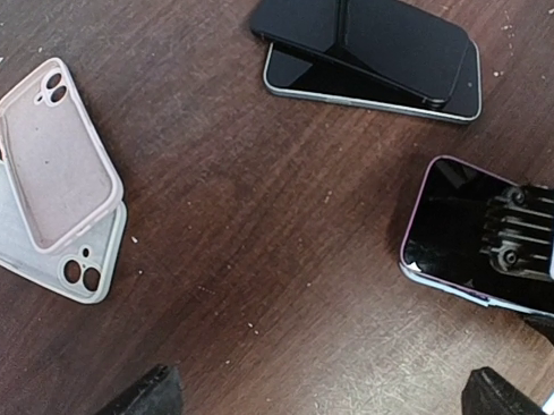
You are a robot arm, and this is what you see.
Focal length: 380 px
Is the black phone at (338, 22) less than 0.3 metres from the gripper's fingertips? yes
What is the up/down distance the TCP must travel in the tool frame to align with the beige case at (66, 184)? up by 0.004 metres
is the gripper right of the beige case at (66, 184) yes
Teleop check — nudging the hand 0.06 metres forward, would it still be short of the beige case at (66, 184)? yes
